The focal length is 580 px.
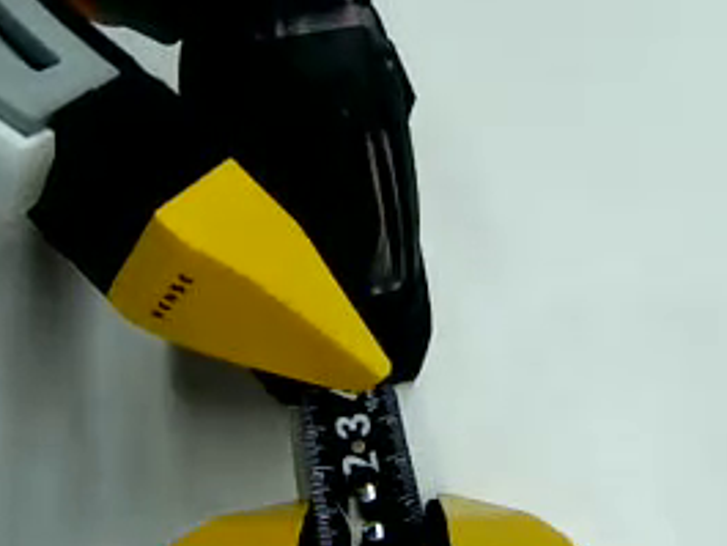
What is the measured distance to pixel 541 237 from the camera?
171mm

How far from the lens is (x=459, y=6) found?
0.822 ft

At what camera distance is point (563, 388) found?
14.3 cm

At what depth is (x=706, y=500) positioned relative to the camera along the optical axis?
4.71 inches

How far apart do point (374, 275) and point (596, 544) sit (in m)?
0.083

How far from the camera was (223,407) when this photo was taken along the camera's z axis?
0.483ft

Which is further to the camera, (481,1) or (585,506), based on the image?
(481,1)

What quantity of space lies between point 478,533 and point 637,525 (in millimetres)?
56

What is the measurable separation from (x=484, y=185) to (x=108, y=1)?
12.7 cm

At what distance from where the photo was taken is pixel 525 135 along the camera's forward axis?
19.7 cm

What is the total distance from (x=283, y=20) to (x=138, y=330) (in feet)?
0.333

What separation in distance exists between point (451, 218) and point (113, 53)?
0.374ft

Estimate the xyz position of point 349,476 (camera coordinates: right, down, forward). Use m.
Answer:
(-0.003, 0.044, 0.120)

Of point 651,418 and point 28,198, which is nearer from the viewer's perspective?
point 28,198

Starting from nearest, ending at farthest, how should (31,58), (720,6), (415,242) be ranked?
1. (31,58)
2. (415,242)
3. (720,6)

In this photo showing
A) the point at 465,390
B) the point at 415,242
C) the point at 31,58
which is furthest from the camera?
the point at 465,390

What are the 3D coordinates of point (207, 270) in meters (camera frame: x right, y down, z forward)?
(-0.024, 0.000, 0.089)

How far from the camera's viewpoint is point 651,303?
0.505 ft

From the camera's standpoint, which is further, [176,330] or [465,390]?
[465,390]

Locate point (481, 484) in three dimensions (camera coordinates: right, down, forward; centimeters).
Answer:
(2.8, 5.0, 13.0)

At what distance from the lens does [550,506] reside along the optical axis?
0.125m

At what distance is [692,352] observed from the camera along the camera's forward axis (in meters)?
0.143

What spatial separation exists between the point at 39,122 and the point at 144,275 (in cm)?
3.0
